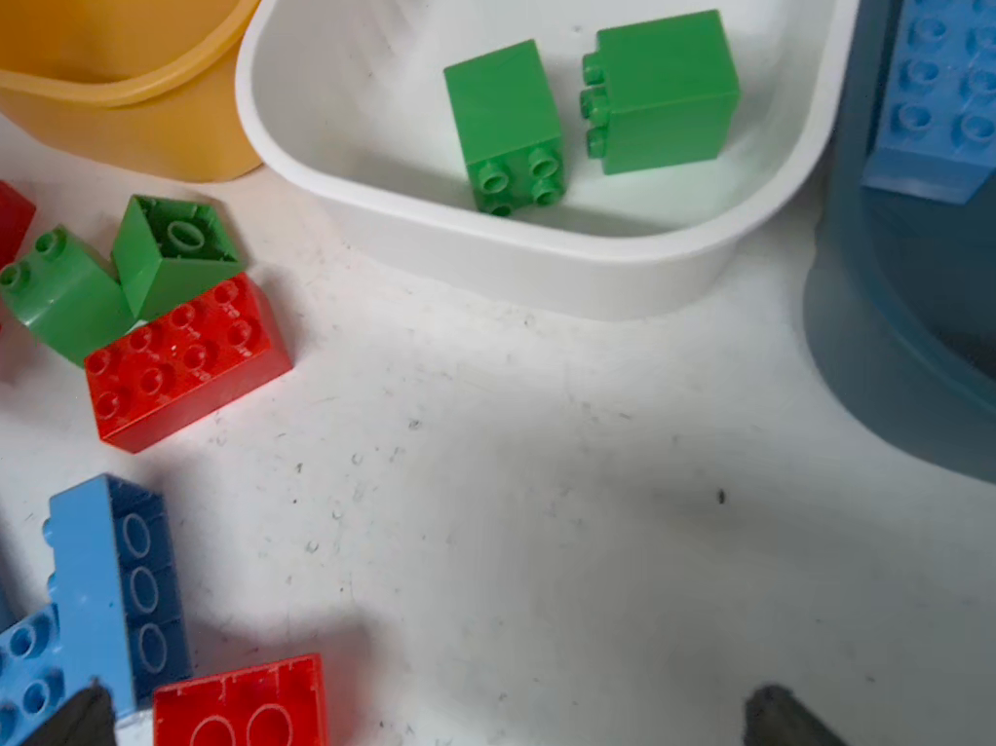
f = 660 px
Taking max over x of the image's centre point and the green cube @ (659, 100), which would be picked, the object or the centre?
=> The object
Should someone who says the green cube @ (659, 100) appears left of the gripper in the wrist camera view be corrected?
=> Yes
